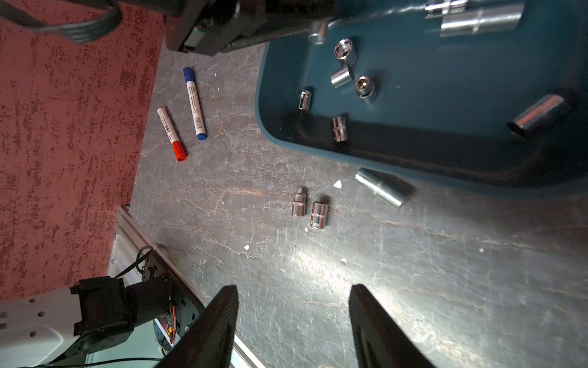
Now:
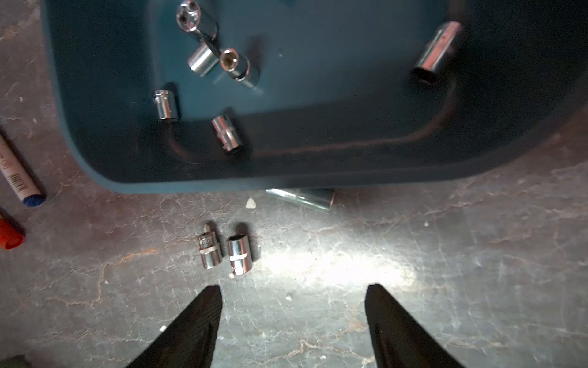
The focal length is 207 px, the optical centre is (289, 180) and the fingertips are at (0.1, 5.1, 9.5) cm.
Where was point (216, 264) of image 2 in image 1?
[300, 215]
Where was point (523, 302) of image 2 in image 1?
[561, 355]
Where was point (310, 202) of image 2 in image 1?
[385, 196]
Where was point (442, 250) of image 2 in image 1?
[490, 277]
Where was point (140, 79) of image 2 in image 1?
[294, 80]
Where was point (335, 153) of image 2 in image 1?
[419, 167]
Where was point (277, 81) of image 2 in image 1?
[389, 104]
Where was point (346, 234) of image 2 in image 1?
[405, 232]
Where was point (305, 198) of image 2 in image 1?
[383, 192]
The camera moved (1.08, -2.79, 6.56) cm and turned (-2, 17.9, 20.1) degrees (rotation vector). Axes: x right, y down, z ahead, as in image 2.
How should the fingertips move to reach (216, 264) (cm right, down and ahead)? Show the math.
In image 1: (300, 215)
Lens distortion: small
Without the rotation = (300, 215) rotated by (2, -17.9, -20.1) degrees = (246, 214)
Shift in y = 214 - 264 = -50 px
Pixels from centre = 214 - 180 = 34 px
Depth = (focal length * move down - pixels from centre * move ahead) / shift = (207 * (-2.79) - 34 * 6.56) / (-50) = (-577.53 - 223.04) / (-50) = -800.57 / (-50) = 16.0 cm
Right of the camera ~ -5.7 cm
Down from the camera ~ 6.0 cm
Offset = (right, down, depth) - fingertips = (-5.7, 6.0, 16.0) - (0.1, 5.1, 9.5) = (-5.8, 0.9, 6.5) cm
Is that point where the fingertips would close? no
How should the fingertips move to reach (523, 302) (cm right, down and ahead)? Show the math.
In image 1: (561, 355)
Lens distortion: small
Without the rotation = (561, 355) rotated by (2, -17.9, -20.1) degrees = (457, 233)
Shift in y = 233 - 302 = -69 px
Pixels from centre = 233 - 180 = 53 px
Depth = (focal length * move down - pixels from centre * move ahead) / shift = (207 * (-2.79) - 53 * 6.56) / (-69) = (-577.53 - 347.68) / (-69) = -925.21 / (-69) = 13.4 cm
Right of the camera ~ 15.2 cm
Down from the camera ~ 7.4 cm
Offset = (right, down, depth) - fingertips = (15.2, 7.4, 13.4) - (0.1, 5.1, 9.5) = (15.1, 2.3, 3.9) cm
Is that point where the fingertips would close? no
